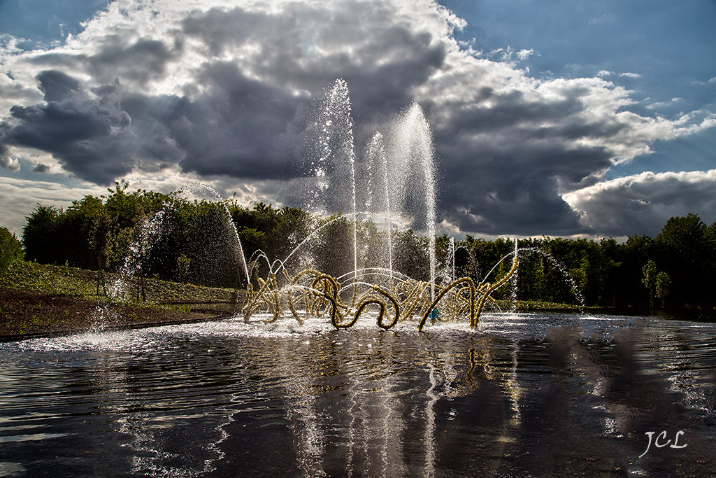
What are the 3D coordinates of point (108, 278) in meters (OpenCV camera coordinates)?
(-15.37, 2.41, 28.86)

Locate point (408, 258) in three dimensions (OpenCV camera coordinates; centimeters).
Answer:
(588, 227, 5441)

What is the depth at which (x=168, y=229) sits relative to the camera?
5378 cm

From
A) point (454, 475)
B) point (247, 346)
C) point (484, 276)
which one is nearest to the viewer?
point (454, 475)

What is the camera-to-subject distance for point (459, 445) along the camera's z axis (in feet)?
14.0

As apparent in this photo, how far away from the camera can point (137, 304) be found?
2205 centimetres

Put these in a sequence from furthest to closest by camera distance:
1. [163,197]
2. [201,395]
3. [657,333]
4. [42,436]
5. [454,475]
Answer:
[163,197]
[657,333]
[201,395]
[42,436]
[454,475]

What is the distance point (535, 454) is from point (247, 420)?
2908 millimetres

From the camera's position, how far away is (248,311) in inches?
717

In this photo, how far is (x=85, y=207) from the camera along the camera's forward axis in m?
56.7

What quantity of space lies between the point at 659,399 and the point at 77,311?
18209 mm

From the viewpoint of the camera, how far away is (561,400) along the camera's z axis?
19.6 feet

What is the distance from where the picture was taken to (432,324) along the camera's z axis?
17.9m

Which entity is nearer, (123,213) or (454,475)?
(454,475)

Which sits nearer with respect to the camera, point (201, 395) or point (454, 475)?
point (454, 475)

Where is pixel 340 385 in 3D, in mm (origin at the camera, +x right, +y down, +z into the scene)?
(-261, 2135, 6855)

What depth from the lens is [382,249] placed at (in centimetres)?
5262

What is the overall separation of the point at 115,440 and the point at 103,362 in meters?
5.10

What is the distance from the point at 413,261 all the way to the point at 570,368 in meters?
46.2

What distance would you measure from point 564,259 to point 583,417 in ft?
143

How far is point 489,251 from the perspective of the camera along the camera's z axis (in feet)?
163

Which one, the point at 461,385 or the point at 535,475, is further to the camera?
the point at 461,385

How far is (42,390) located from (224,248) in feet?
164
